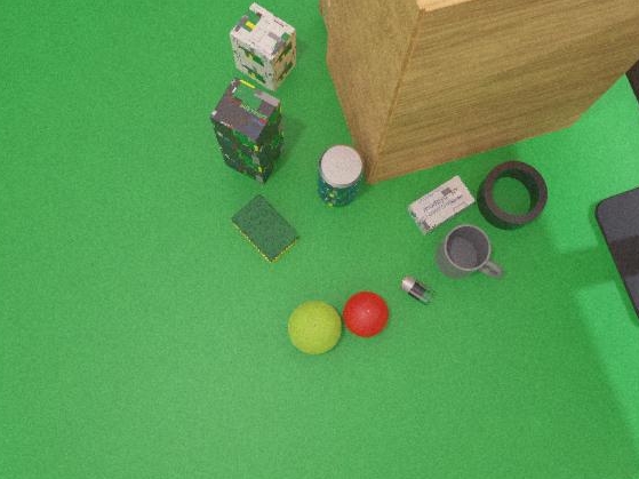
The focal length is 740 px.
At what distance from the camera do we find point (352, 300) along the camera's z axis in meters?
1.09

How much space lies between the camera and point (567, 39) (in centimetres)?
80.7

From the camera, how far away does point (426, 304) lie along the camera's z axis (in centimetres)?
112.4

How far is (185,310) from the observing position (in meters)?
1.13

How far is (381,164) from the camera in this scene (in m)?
1.08

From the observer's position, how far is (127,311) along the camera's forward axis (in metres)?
1.13

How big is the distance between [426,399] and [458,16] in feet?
2.07

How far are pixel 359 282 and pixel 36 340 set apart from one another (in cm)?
48.6

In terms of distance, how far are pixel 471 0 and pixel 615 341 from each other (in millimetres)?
701

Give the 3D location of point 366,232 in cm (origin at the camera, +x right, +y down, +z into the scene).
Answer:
(7.4, -1.1, 116.3)

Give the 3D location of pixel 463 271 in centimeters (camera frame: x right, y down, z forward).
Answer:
(21.3, 4.7, 108.1)

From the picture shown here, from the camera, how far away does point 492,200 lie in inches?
44.45

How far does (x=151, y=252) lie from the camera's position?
3.772ft
